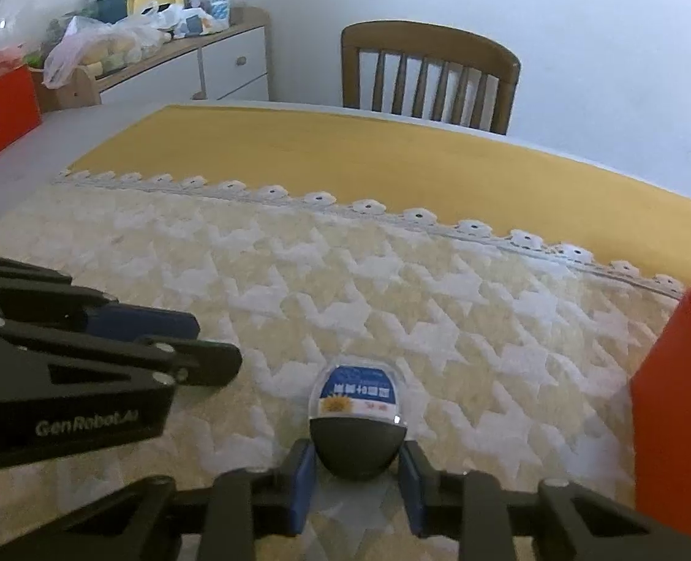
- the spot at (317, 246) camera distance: 271 mm
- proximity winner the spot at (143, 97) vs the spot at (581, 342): the spot at (581, 342)
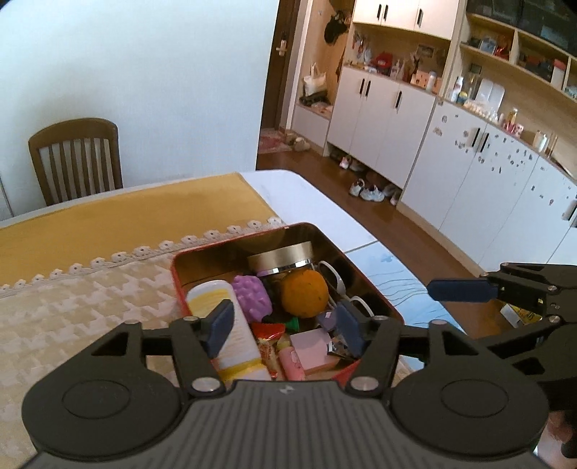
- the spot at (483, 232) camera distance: 1460 mm
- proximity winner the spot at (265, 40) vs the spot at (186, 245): the spot at (186, 245)
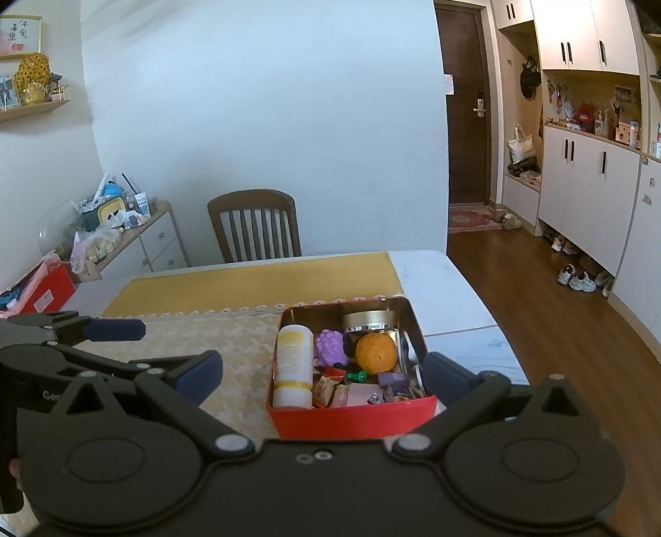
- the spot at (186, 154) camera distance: 1194 mm
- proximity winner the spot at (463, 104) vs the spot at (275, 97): the spot at (275, 97)
